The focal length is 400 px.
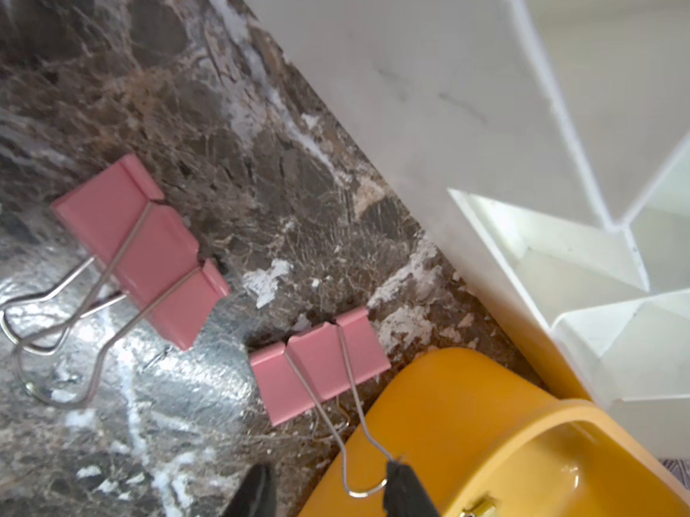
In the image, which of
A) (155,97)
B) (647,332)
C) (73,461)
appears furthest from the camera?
(647,332)

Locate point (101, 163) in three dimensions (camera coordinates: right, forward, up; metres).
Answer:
(-0.071, 0.113, 0.026)

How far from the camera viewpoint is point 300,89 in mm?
131

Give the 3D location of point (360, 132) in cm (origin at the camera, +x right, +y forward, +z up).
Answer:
(0.5, 13.3, 3.9)

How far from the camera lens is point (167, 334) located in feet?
0.38

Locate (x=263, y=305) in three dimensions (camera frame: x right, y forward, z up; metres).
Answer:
(-0.031, 0.149, -0.017)

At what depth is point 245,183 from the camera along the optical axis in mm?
132

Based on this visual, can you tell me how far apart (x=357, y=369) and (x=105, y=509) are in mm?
106

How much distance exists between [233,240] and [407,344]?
9.5 centimetres

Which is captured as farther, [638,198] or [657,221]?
[657,221]

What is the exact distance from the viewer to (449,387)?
0.547 ft

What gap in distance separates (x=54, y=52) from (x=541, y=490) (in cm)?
34.9

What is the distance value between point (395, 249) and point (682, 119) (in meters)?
0.10

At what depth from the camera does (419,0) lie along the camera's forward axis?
0.06 m

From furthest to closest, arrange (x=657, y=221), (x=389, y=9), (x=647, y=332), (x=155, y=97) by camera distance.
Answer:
(x=647, y=332) > (x=657, y=221) > (x=155, y=97) > (x=389, y=9)

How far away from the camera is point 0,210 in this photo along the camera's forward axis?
10.5 centimetres

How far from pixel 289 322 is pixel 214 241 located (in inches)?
1.69

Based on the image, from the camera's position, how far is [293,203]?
0.466 feet

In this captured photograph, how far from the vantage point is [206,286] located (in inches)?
5.01

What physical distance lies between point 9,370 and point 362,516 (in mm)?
131

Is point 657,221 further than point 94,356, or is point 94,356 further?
point 657,221

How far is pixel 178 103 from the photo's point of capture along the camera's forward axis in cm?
11.7
